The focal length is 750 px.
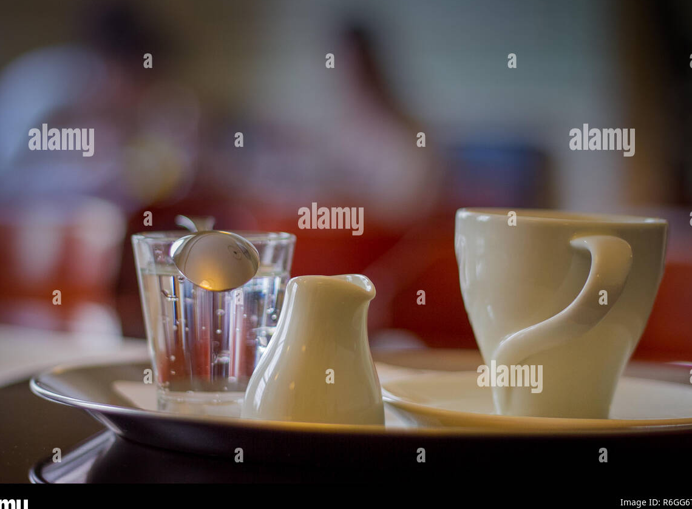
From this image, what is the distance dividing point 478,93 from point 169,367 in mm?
2598

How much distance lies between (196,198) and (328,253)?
3.74ft

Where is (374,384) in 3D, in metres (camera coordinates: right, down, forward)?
(0.01, 0.06, 0.35)

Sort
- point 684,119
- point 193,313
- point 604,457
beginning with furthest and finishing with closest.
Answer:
point 684,119 > point 193,313 > point 604,457

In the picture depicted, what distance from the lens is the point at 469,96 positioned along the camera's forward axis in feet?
9.37

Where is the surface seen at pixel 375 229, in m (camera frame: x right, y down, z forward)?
(0.07, -0.06, 1.88)

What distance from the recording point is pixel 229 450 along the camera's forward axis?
320 millimetres

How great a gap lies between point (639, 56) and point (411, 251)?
156cm

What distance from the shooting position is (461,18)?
2.87 meters

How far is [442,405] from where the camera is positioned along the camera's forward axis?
0.43m

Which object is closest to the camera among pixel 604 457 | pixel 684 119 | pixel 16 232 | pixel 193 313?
pixel 604 457

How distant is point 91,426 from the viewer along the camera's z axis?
401mm

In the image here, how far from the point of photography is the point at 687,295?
1.32 metres

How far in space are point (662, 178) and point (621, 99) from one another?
33 cm

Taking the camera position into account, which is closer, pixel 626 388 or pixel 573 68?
pixel 626 388

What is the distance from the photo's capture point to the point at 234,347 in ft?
1.36

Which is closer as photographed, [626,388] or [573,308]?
[573,308]

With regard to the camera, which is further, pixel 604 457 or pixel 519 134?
pixel 519 134

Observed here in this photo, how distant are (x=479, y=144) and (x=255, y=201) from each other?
86 cm

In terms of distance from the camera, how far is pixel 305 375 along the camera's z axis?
1.11 ft

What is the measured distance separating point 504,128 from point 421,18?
1.80ft

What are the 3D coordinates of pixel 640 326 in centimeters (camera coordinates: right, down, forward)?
(16, 4, 40)

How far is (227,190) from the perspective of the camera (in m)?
2.81
